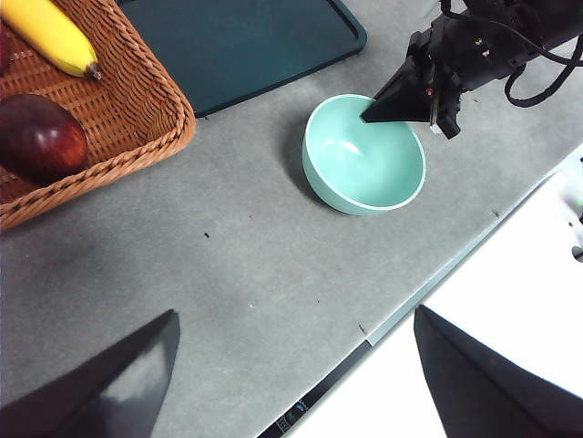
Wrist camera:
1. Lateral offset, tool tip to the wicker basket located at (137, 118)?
Left 13.9 centimeters
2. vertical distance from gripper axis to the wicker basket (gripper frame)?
Up 2.8 centimeters
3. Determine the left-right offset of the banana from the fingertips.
Left 21.1 centimeters
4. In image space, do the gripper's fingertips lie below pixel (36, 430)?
No
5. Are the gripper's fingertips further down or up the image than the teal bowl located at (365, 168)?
Down
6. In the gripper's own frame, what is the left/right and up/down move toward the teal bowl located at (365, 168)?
Right 6.9 centimeters and down 3.0 centimeters
